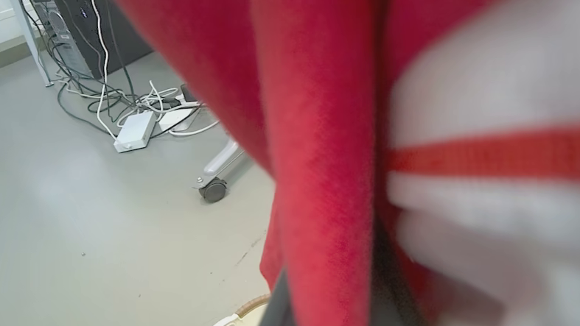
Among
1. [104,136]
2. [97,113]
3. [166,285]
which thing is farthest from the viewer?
[97,113]

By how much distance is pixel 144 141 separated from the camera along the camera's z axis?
1.250 meters

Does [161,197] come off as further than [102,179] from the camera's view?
No

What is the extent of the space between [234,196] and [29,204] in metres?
0.606

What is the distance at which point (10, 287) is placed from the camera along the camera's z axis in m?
0.850

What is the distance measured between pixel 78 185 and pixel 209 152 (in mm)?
382

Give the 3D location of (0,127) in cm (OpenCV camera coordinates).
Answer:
(-116.0, -14.2, 159.8)

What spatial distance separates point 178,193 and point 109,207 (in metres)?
0.183

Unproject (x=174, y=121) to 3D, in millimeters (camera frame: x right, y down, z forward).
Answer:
(-393, -142, 1312)

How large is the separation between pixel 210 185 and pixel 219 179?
10.3 centimetres

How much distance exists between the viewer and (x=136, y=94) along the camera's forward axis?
160.3 centimetres

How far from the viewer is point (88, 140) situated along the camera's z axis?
1.353 m

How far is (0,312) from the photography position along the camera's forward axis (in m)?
0.795

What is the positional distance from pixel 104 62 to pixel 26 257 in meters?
1.089

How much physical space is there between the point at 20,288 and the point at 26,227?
0.226 m

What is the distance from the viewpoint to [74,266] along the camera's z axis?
85.9 centimetres

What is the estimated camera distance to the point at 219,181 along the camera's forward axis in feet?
3.051

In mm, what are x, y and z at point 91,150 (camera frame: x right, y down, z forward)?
(-651, -41, 1292)

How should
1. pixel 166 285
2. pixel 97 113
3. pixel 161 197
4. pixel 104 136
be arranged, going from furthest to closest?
pixel 97 113 > pixel 104 136 > pixel 161 197 > pixel 166 285

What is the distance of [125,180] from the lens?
1103mm

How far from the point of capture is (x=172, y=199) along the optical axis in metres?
0.981
